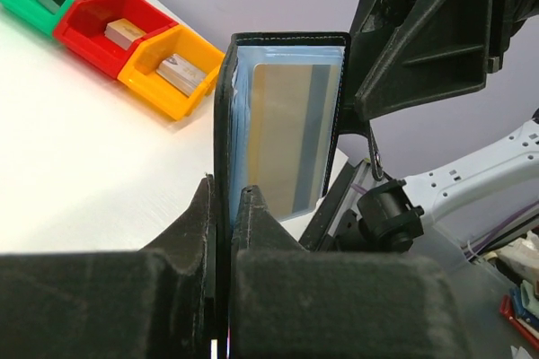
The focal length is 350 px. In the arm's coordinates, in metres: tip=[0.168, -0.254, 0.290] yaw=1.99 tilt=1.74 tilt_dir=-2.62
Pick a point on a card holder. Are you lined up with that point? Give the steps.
Card holder: at (278, 90)
Where the gripper would land if lowered straight down: below the picture
Offset right in the picture ~ 0.007 m
Offset up in the picture ~ 0.053 m
Picture right, in the arm's axes = (cos(yaw), sin(yaw)) = (cos(1.99), sin(1.99)) = (-0.407, 0.913)
Picture up, in the arm's axes = (-sin(yaw), cos(yaw)) = (-0.913, -0.407)
Move = offset right * picture right + offset up * picture up = 0.007 * (-0.407, 0.913) + 0.053 * (-0.913, -0.407) = (-0.051, -0.015) m
Goal = tip + move = (0.168, -0.254) + (-0.051, -0.015) = (0.117, -0.269) m
Distance to move = sqrt((-0.051)**2 + (-0.015)**2) = 0.053 m
Lined up (within 0.02 m)? 0.053 >= 0.02, so no
